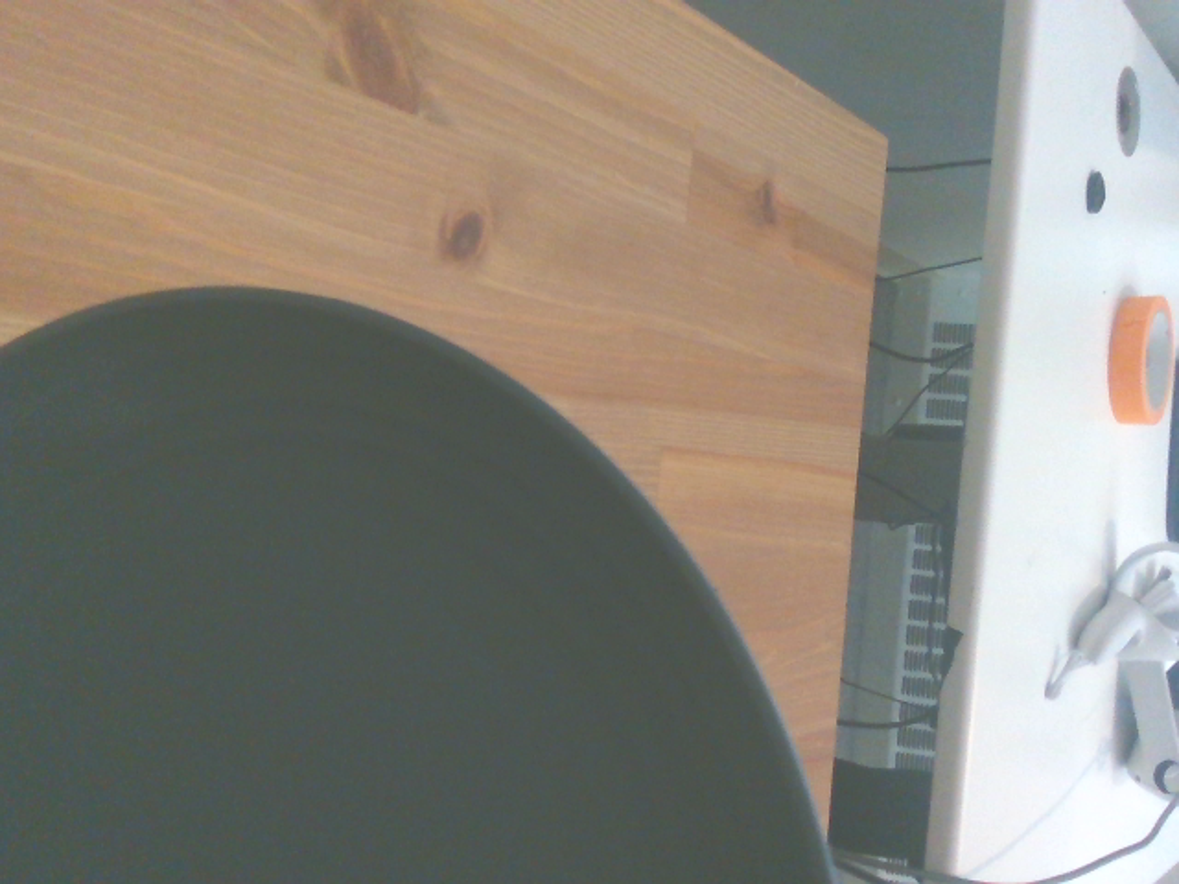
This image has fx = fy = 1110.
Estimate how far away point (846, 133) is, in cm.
56.8
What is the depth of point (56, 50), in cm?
26.8
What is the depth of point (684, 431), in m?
0.48
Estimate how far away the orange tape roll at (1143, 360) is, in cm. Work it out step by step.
Actual size ≈ 10.1 cm
Edges: (1140, 297), (1140, 424)
Apparent size = 424 − 297 = 127 px
Depth = focal length × actual size ÷ apparent size = 1110 × 10.1 ÷ 127 = 88.3 cm
